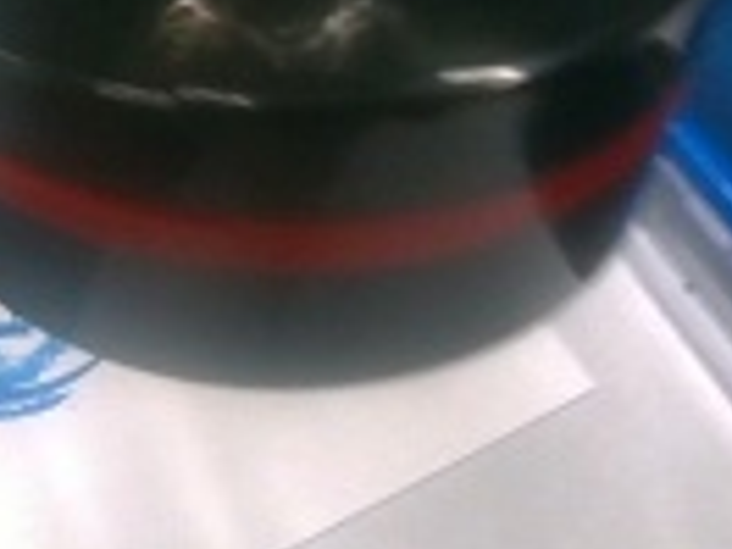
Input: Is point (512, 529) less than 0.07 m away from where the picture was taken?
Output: No
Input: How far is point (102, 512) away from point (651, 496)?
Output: Best guess: 7.4 cm.
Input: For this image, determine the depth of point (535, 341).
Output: 18.2 cm from the camera.
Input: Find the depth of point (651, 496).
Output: Close to 17.0 cm.
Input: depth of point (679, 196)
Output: 18.7 cm.
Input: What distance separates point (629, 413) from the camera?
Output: I'd estimate 17.7 cm.
